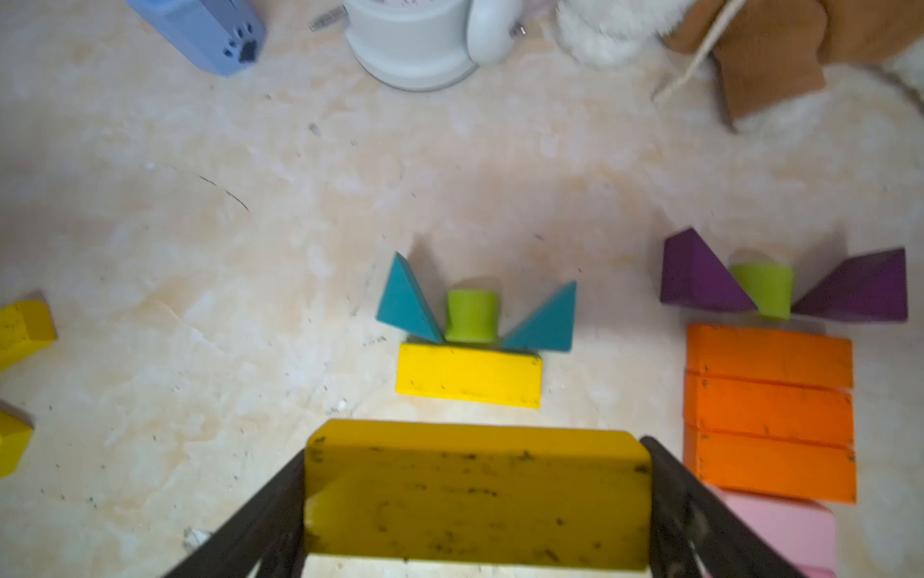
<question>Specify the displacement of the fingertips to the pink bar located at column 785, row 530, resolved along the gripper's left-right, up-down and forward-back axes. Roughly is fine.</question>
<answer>Right: 181 millimeters, down: 110 millimeters, forward: 45 millimeters</answer>
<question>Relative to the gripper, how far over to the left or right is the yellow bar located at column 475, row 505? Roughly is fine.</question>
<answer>Right: 2 millimeters</answer>
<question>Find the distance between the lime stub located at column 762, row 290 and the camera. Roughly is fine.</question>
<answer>200 millimeters</answer>
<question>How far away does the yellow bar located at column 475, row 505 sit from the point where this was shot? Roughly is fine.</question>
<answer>77 millimeters</answer>
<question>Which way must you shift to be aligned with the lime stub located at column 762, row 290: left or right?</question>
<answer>Right</answer>
